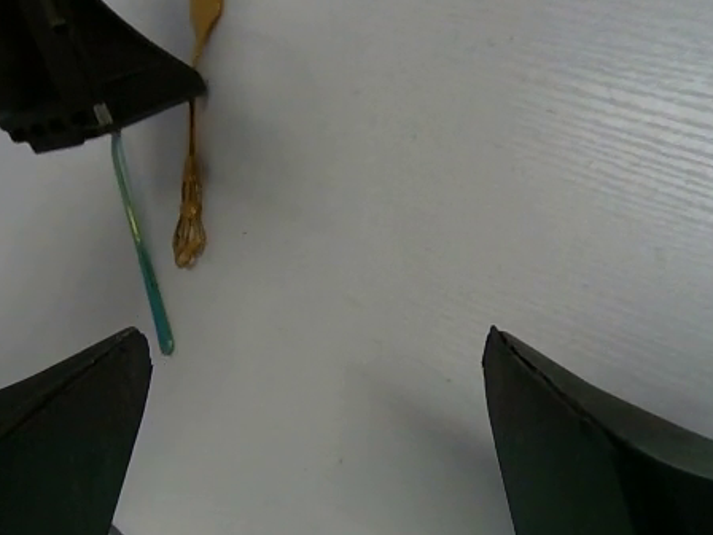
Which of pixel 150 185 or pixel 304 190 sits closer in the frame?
pixel 304 190

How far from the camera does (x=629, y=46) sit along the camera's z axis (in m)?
0.24

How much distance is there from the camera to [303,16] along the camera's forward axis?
32.5 cm

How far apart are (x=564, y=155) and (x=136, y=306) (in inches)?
10.77

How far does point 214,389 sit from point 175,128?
158 millimetres

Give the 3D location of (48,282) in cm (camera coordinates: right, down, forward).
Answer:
(-22.4, 1.1, 44.7)

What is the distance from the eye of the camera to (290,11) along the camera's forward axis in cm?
33.0

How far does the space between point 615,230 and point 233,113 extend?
0.21 m

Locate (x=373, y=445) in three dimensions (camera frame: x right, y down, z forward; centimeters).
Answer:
(0.8, 8.5, 29.7)

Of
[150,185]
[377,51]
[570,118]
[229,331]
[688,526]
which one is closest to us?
[688,526]

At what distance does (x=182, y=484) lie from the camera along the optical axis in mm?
367

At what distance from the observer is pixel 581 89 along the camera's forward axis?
0.25m

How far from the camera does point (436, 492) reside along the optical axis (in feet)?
0.91

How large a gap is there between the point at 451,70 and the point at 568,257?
9.8cm

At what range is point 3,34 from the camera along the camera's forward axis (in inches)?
10.03

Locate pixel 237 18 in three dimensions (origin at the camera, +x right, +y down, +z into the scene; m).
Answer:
(-0.067, -0.141, 0.350)

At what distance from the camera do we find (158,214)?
0.38 m

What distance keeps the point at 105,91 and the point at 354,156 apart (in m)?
0.13

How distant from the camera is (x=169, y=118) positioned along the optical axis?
0.38m

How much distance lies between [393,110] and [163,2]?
18.8cm

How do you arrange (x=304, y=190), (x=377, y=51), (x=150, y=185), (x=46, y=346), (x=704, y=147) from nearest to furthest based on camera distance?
(x=704, y=147) → (x=377, y=51) → (x=304, y=190) → (x=150, y=185) → (x=46, y=346)

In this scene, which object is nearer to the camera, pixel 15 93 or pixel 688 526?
pixel 688 526

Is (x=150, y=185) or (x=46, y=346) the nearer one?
(x=150, y=185)
